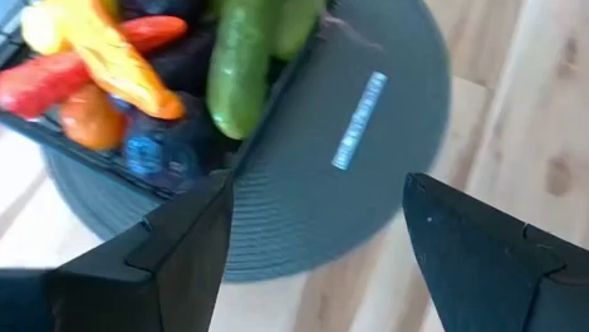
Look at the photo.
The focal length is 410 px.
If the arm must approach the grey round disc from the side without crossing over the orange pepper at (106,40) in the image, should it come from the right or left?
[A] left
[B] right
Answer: B
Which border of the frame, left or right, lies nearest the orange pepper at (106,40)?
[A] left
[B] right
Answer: A
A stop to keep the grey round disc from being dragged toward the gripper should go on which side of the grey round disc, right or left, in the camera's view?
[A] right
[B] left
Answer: B
